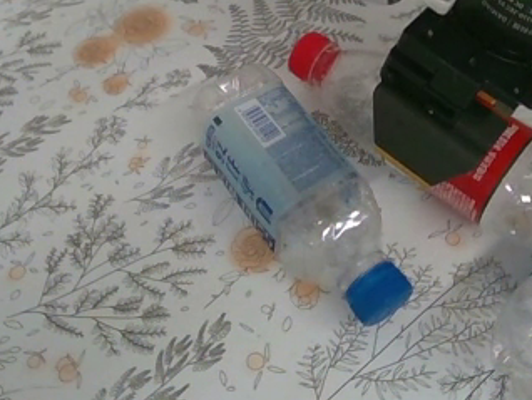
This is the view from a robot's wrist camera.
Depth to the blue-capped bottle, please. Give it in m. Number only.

0.349

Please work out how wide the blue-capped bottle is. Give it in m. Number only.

0.059

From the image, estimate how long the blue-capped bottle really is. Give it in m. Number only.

0.167

